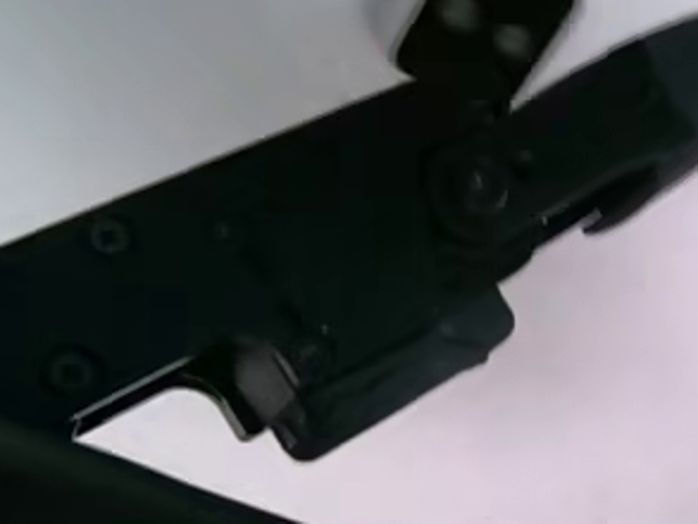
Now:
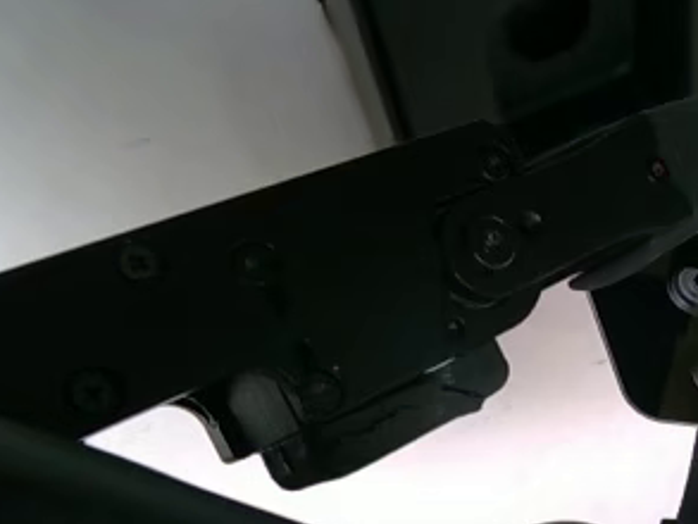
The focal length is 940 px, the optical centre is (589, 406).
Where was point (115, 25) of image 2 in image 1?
out of view
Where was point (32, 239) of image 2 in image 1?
out of view
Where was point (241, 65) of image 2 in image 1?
out of view
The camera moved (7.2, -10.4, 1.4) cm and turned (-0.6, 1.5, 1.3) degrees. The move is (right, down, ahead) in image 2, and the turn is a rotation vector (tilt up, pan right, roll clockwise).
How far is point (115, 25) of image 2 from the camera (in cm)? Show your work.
Match in image 1: out of view, so can't triangulate
Depth by eye ≈ 17.7 cm
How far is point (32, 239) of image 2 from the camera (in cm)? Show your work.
Match in image 1: out of view, so can't triangulate
Depth by eye ≈ 19.7 cm
